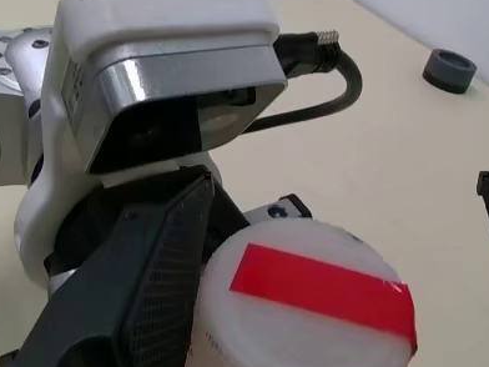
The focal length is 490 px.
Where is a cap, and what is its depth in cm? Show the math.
Location: (303, 321)
Edges: (193, 329), (413, 329)
Span in pixels = 413 − 193 = 220 px
Physical span ≈ 4.4 cm
Distance = focal length × physical span / span in pixels = 490 × 4.4 / 220 = 9.8 cm
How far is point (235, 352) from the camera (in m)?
0.087
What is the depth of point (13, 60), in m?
0.181
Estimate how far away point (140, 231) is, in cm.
7.5
